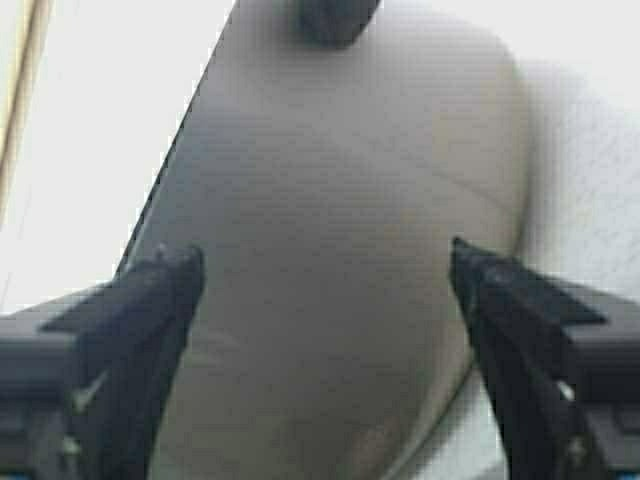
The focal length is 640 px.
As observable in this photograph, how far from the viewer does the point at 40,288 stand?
37.85 inches
